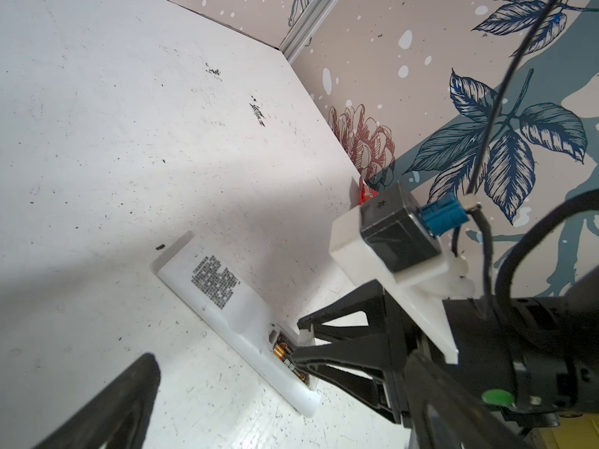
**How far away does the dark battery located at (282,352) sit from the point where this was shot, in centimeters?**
23.0 centimeters.

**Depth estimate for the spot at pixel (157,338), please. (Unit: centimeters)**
18.1 centimeters.

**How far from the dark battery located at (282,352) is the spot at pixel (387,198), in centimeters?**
16.7 centimeters.

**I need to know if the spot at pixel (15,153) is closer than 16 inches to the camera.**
Yep.

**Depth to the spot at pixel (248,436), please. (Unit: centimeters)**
19.7 centimeters.

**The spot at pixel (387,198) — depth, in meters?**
0.131 meters.

